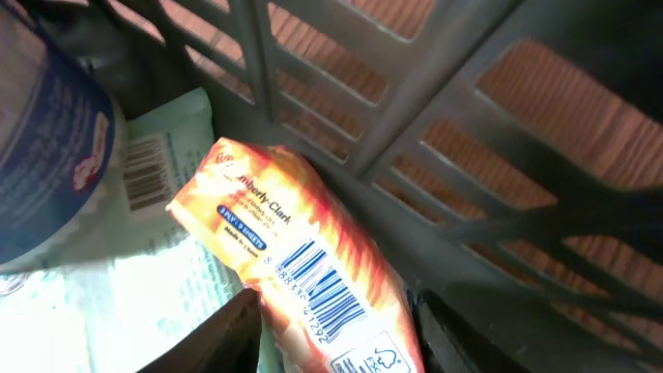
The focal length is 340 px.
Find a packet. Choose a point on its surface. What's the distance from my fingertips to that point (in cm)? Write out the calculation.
Where the fingertips would meet: at (330, 305), depth: about 9.5 cm
Packet: at (256, 206), depth: about 7.5 cm
Ahead = object depth - fingertip depth = 7.5 - 9.5 = -2.0 cm
Right of the fingertips: about -1.6 cm
Down from the fingertips: about -2.9 cm
Total distance = sqrt(ahead^2 + right^2 + down^2) = sqrt((-2.0)^2 + (-1.6)^2 + (-2.9)^2) = 3.9 cm
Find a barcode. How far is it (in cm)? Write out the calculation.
Location: (335, 306)
Edge pixels: (295, 250), (346, 326)
Size in pixels = sqrt((346 - 295)^2 + (326 - 250)^2) = 92 px
Actual size: about 2.1 cm
Distance = focal length * actual size / size in pixels = 340 * 2.1 / 92 = 7.8 cm
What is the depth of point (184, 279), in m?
0.10
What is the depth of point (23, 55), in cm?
7.5
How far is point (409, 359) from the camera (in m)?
0.08
